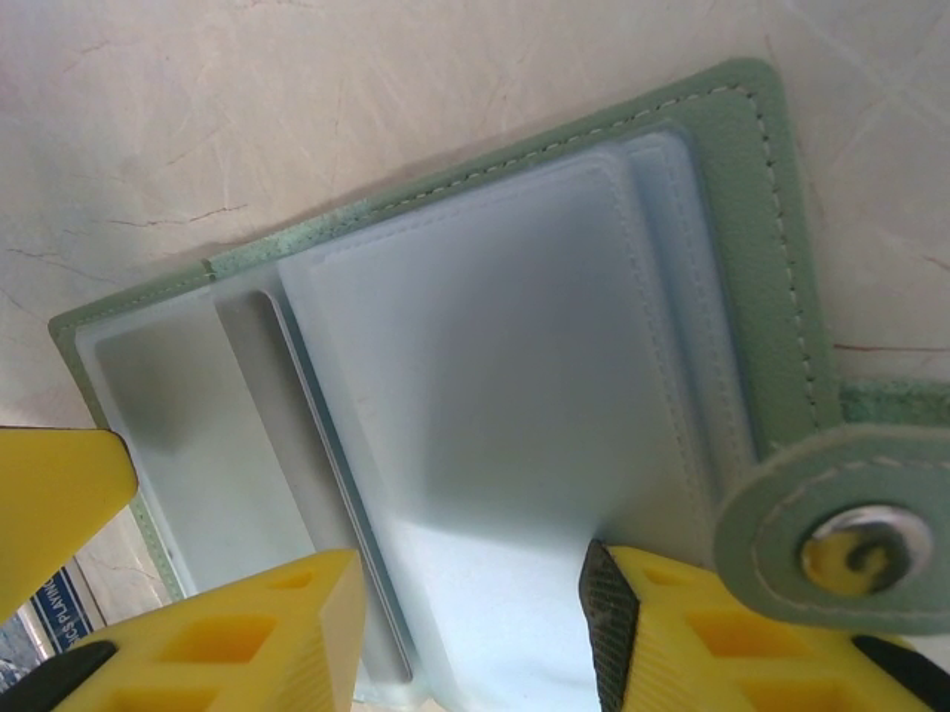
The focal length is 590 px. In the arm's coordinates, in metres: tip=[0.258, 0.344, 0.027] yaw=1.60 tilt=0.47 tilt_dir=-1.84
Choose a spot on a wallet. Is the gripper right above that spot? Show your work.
Wallet: pixel (545, 347)
Spot straight below the gripper: (499, 547)
Error right in the image ≈ 0.008 m
Error up in the image ≈ 0.037 m
Image right, in the arm's axes = (cos(yaw), sin(yaw)) = (cos(1.60), sin(1.60)) = (-0.029, 1.000)
Image up, in the arm's axes = (-sin(yaw), cos(yaw)) = (-1.000, -0.029)
Move = error right · image right + error up · image up = 0.008 · (-0.029, 1.000) + 0.037 · (-1.000, -0.029) = (-0.037, 0.007) m
New position = tip + move = (0.258, 0.344) + (-0.037, 0.007) = (0.221, 0.351) m
Length of the move = √((-0.037)² + 0.007²) = 0.038 m
Lined up (within 0.02 m)? 0.038 ≥ 0.02, so no
